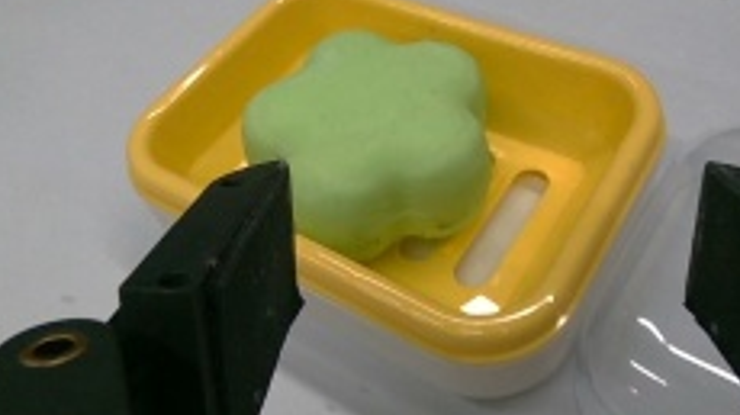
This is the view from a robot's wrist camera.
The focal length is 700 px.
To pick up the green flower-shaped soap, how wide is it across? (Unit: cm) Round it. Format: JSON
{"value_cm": 6}
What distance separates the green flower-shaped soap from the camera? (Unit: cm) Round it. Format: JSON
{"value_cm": 17}
